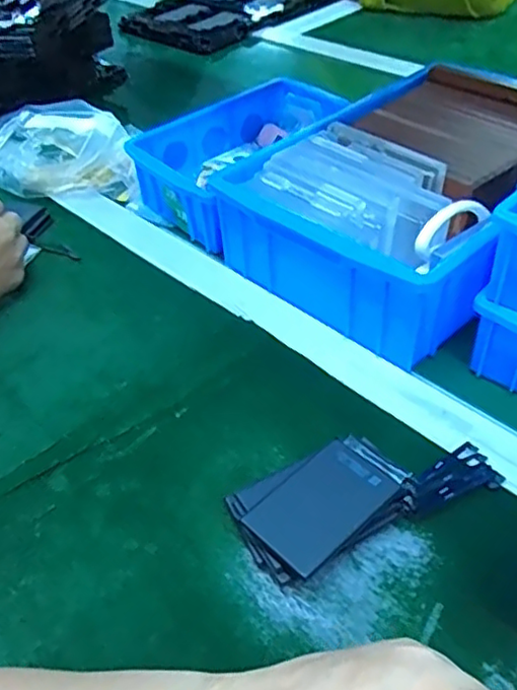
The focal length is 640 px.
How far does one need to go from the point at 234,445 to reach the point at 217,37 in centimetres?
81.5

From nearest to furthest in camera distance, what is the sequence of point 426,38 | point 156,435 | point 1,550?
point 1,550 → point 156,435 → point 426,38

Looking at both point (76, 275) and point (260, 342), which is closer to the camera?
point (260, 342)

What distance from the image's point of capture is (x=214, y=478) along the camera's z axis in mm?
384

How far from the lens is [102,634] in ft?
1.028

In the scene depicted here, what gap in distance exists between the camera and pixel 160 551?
1.133 ft

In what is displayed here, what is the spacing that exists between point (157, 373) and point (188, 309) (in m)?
0.069

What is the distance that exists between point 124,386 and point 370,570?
0.694 feet

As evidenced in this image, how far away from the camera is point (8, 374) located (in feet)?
1.509

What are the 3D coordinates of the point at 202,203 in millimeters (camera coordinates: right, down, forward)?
(-47, -116, 536)

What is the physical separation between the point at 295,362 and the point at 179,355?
0.084 meters

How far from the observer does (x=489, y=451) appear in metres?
0.389

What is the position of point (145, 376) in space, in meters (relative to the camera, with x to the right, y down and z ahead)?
(-0.081, 0.023, 0.452)

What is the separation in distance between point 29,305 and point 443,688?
17.50 inches

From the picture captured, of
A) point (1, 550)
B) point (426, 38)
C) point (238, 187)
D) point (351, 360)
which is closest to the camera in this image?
point (1, 550)

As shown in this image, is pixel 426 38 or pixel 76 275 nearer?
pixel 76 275

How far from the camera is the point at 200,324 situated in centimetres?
49.0

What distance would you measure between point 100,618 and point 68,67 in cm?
75.9

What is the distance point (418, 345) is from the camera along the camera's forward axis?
0.438 m

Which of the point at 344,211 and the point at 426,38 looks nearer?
the point at 344,211

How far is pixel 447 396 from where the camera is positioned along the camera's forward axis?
1.421 ft

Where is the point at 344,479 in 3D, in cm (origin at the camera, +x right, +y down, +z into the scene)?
(4.6, 7.3, 34.6)

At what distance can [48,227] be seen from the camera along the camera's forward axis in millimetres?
614
